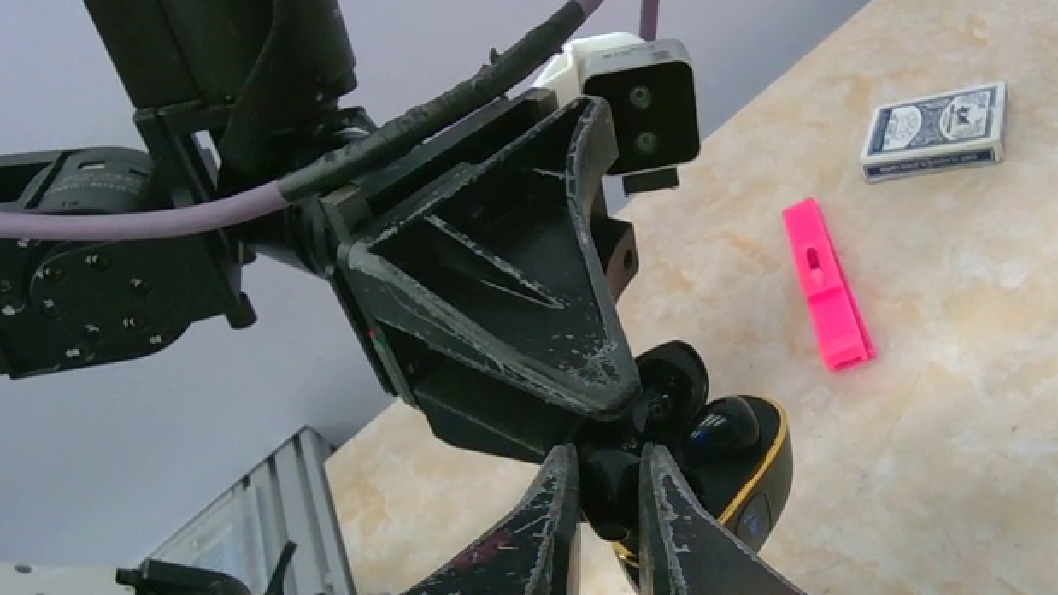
The z-distance from the camera to the tiny black earbud seen at (x=728, y=430) is 7 inches.
